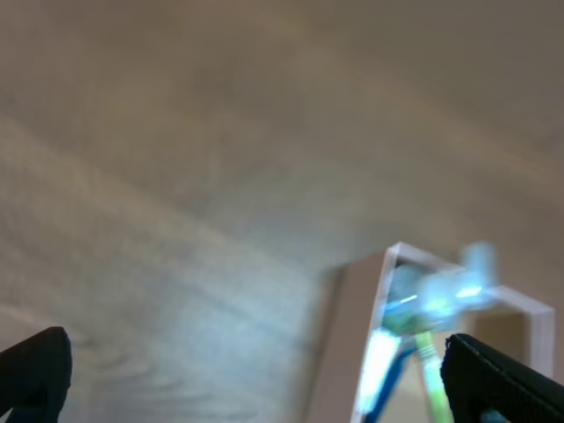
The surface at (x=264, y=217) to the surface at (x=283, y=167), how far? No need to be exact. ~3 inches
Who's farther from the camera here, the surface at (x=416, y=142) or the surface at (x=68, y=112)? the surface at (x=416, y=142)
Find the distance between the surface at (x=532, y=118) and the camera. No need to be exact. ~24 inches
